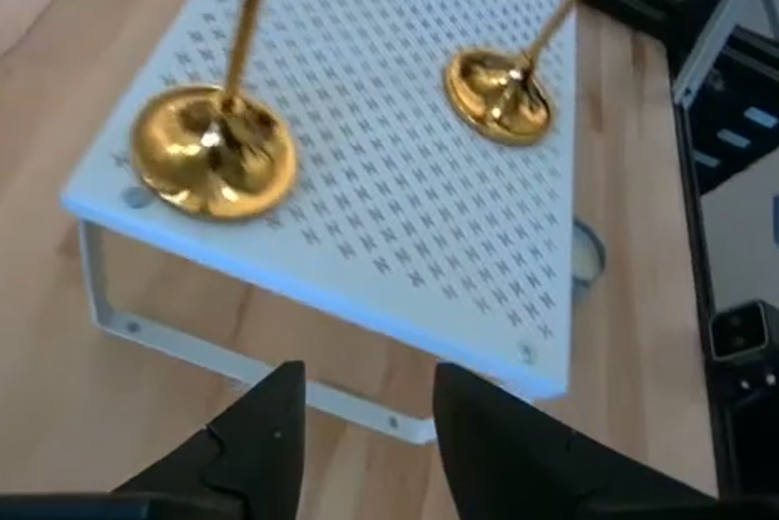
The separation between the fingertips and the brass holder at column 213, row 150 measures 5 inches.
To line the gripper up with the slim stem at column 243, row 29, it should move 1 inch to the left and 3 inches up.
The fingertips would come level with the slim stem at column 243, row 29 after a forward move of 4 inches.
